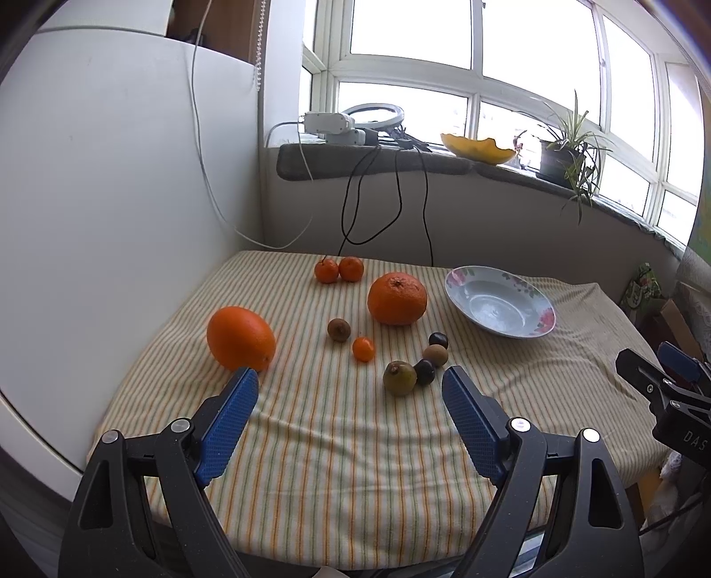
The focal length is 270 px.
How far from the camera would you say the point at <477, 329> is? roughly 33.4 cm
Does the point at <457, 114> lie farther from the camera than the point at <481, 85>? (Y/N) Y
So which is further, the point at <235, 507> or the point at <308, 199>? the point at <308, 199>
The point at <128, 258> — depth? roughly 23.4 cm
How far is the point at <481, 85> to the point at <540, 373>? roughly 130.4 cm
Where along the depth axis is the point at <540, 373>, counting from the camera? roughly 26.1 cm
